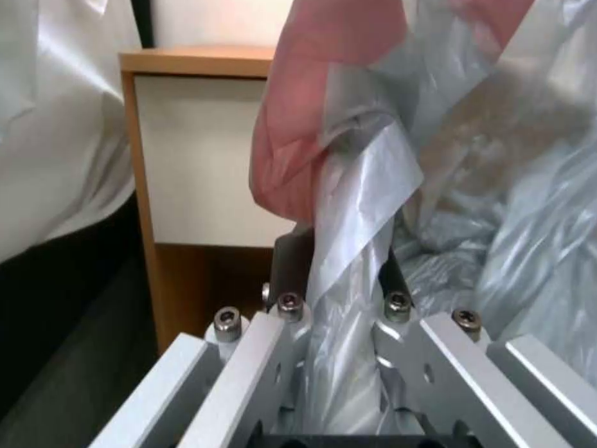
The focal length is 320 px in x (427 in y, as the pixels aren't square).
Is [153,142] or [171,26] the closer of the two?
[153,142]

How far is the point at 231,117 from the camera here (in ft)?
1.026

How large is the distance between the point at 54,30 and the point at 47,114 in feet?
0.284

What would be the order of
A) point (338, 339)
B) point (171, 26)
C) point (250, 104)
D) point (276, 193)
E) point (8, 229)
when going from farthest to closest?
point (171, 26) > point (250, 104) > point (8, 229) > point (276, 193) > point (338, 339)

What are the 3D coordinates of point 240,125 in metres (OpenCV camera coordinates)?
(-0.059, -0.074, 0.316)

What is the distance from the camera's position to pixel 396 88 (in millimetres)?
116

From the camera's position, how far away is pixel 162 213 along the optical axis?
13.92 inches

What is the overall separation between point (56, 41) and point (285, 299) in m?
0.349

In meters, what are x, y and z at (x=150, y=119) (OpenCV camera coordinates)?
(-0.150, -0.079, 0.316)

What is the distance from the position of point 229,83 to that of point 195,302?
0.329m

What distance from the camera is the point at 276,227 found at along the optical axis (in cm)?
35.8

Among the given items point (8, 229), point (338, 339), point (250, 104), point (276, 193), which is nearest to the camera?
point (338, 339)

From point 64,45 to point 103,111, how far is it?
0.186ft

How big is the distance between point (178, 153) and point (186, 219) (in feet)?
0.192

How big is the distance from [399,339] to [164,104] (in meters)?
0.293

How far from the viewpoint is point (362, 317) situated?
0.324 feet

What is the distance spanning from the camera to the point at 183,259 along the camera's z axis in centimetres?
47.3

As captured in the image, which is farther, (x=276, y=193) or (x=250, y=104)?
(x=250, y=104)

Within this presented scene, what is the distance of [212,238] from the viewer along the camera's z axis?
14.28 inches

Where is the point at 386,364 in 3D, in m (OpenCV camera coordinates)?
(0.027, 0.033, 0.098)

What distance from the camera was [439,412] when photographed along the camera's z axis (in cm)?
8.0

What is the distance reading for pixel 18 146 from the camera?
23.0 centimetres

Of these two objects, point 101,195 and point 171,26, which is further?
point 171,26
